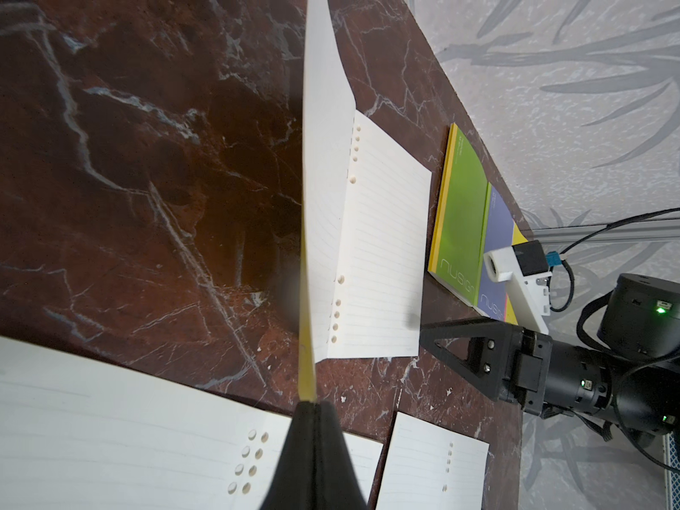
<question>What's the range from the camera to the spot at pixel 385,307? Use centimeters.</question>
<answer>The camera is separated from the spot at pixel 385,307 by 30 cm.</answer>
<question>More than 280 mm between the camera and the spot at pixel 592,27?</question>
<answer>Yes.</answer>
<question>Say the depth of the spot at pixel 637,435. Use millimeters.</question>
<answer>The estimated depth of the spot at pixel 637,435 from the camera is 281 mm.</answer>
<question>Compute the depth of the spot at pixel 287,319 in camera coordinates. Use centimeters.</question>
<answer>The spot at pixel 287,319 is at a depth of 21 cm.</answer>
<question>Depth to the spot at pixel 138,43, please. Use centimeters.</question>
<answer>The distance from the camera to the spot at pixel 138,43 is 14 cm.</answer>
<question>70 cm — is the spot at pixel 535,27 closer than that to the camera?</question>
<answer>Yes.</answer>
